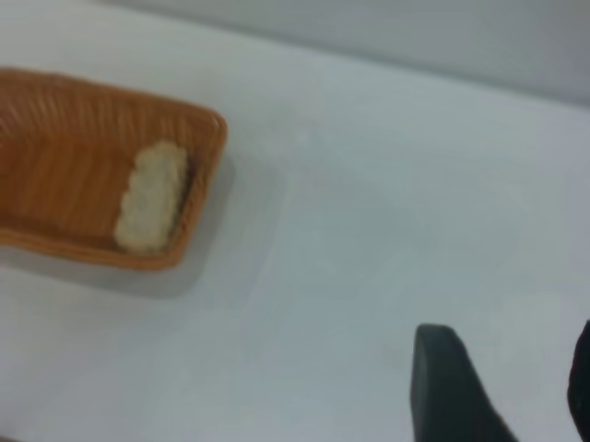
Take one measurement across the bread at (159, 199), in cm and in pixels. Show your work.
Actual span ≈ 6.3 cm
Edge pixels: (128, 189), (181, 207)
Span in pixels = sqrt((181 - 128)^2 + (207 - 189)^2) = 56 px
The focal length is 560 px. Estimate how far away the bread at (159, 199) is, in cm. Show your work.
Depth = focal length * actual span / span in pixels = 560 * 6.3 / 56 = 63.0 cm
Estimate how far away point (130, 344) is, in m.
0.60
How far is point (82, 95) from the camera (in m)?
0.64
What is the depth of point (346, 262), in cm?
65.0
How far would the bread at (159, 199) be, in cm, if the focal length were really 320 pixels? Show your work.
Depth = focal length * actual span / span in pixels = 320 * 6.3 / 56 = 36.0 cm
